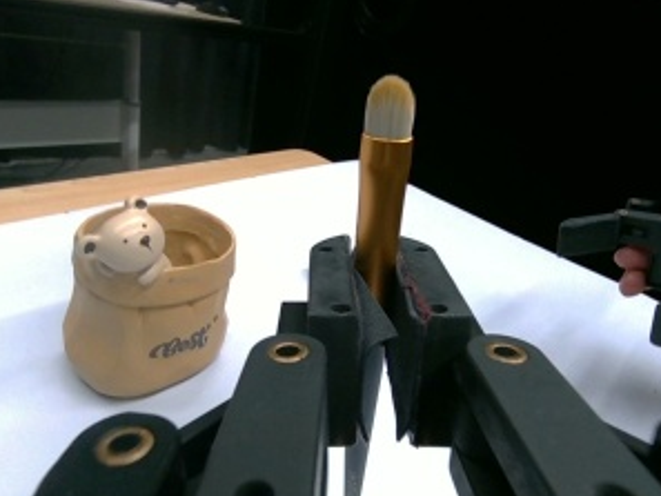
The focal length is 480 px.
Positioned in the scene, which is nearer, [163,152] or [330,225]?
[330,225]

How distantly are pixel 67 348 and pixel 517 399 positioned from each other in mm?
236

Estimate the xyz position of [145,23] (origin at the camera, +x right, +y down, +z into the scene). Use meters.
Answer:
(-0.425, -0.517, 1.104)

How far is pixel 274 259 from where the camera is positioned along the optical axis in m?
0.396

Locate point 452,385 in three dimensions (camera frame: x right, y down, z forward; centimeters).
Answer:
(2.0, 2.3, 8.0)

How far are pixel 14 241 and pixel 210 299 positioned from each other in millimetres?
189

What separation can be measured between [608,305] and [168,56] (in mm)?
2118

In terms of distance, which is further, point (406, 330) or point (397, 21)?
point (397, 21)

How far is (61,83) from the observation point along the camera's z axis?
153.8 centimetres

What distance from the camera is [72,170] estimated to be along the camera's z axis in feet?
6.414

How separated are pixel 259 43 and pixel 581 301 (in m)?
1.172

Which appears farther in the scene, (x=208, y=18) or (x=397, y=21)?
(x=397, y=21)

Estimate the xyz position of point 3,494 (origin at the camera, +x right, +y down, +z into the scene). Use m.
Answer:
(-0.132, 0.100, 0.189)

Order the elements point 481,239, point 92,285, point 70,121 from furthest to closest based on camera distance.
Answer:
point 70,121 → point 481,239 → point 92,285

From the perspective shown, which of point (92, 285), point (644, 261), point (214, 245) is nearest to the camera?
point (92, 285)

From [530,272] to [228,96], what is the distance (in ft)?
7.317

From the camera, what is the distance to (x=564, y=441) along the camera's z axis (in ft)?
0.178

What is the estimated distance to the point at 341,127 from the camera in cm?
160.7

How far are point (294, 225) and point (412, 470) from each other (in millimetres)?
259

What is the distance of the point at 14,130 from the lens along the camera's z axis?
1.493 meters

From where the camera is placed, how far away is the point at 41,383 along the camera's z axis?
9.43 inches

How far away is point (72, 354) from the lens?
23.4 cm

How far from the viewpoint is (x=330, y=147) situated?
5.485 feet
